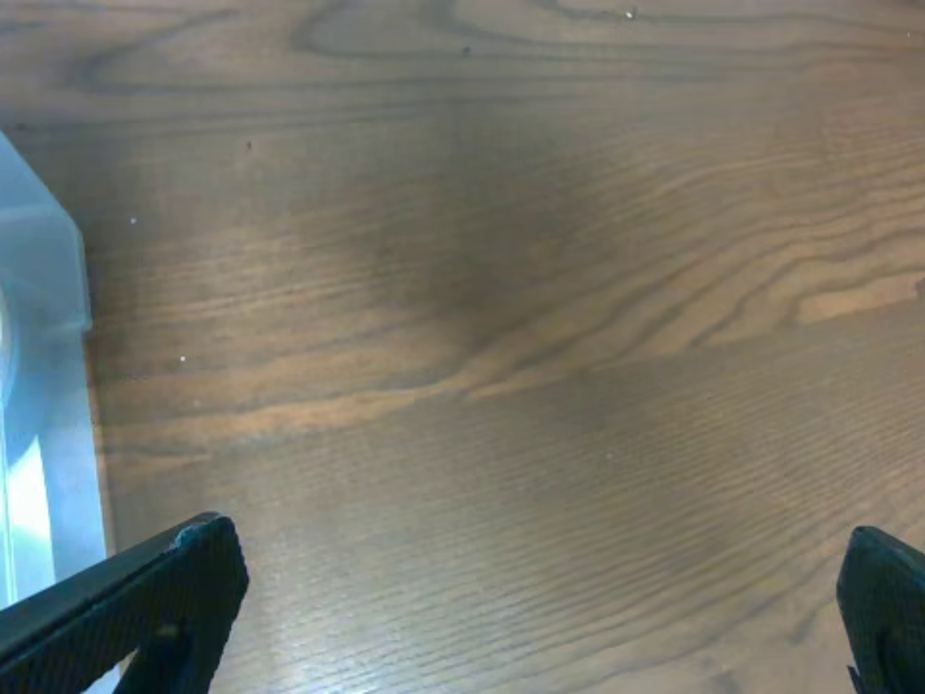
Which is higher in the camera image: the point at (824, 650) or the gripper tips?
The gripper tips
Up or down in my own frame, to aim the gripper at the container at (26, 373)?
Down
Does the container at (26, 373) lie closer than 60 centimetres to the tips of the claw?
Yes
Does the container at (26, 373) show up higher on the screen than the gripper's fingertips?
Yes
